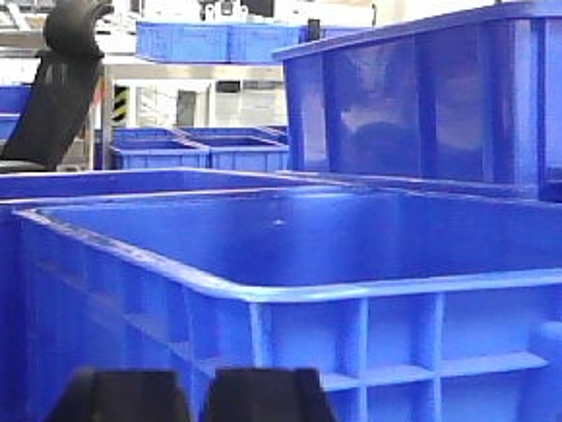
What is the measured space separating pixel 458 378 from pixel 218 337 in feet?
0.254

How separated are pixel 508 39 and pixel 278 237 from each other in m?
0.279

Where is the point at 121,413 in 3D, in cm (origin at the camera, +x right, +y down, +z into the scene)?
(-1.7, 2.2, 10.2)

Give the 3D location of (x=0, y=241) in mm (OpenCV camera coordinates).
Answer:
(-199, 22, 667)

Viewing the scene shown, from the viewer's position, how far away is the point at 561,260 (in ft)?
2.022

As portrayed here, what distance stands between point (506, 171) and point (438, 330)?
57.1 centimetres

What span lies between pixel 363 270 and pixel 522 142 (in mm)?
195

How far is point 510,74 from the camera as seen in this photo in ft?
2.750

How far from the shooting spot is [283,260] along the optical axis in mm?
726

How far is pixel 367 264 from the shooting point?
75.9cm

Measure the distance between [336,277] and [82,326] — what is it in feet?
0.987

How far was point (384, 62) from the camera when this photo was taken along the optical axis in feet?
3.243

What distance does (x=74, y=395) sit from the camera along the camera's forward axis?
0.107m

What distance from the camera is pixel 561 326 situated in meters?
0.328

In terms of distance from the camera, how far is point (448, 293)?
0.309 m

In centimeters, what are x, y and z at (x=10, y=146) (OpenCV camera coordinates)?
(-77.0, -18.5, 266.9)

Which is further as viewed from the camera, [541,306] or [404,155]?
[404,155]

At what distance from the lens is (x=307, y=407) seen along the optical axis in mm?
107

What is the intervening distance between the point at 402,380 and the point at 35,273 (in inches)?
14.48
